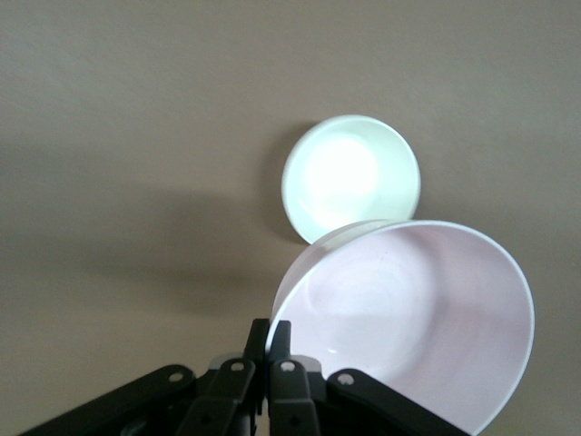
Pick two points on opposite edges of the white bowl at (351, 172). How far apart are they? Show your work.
True span ≈ 12.0 cm
Edges: (282, 189), (415, 158)
Apparent span = √((415 − 282)² + (189 − 158)²) = 137 px
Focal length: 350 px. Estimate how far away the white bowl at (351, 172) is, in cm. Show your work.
Depth = focal length × true span ÷ apparent span = 350 × 12.0 ÷ 137 = 30.7 cm
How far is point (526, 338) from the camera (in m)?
0.149
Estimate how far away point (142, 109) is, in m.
0.302
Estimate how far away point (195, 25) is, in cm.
29.3
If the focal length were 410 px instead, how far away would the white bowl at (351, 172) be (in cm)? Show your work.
Depth = focal length × true span ÷ apparent span = 410 × 12.0 ÷ 137 = 35.9 cm
